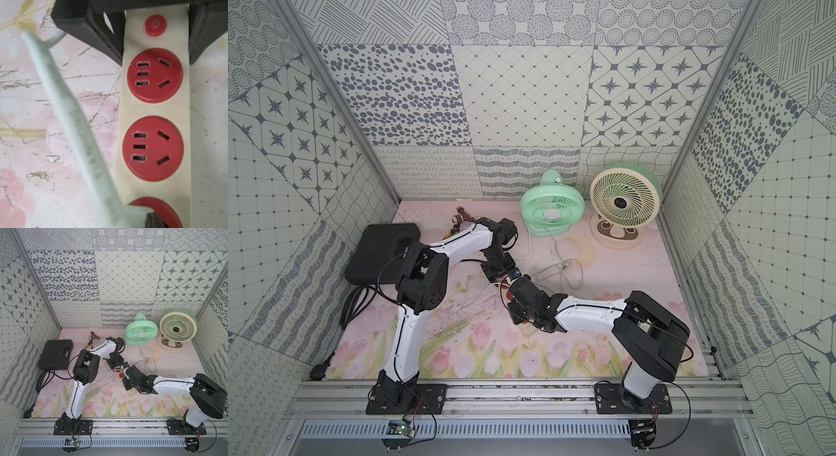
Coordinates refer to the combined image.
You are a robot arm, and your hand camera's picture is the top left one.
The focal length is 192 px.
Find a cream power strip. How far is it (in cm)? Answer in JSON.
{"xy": [155, 113], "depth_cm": 11.9}
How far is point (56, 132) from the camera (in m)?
0.17
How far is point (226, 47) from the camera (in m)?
0.15
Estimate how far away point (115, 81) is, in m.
0.17
